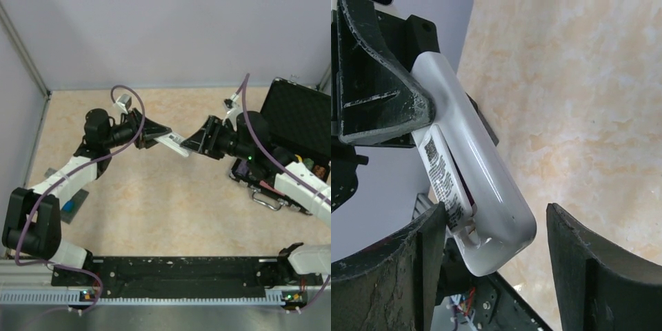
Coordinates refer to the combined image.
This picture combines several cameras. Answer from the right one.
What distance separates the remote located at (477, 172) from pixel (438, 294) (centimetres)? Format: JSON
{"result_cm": 45.4}
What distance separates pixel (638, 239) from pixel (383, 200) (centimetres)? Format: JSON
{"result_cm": 63.2}
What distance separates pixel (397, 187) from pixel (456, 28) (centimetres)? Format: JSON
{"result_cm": 42.7}
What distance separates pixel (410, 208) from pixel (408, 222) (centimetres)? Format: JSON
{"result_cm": 4.3}
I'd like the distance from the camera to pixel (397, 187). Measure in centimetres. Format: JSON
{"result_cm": 78.6}
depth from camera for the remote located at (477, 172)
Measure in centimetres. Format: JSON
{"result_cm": 14.3}
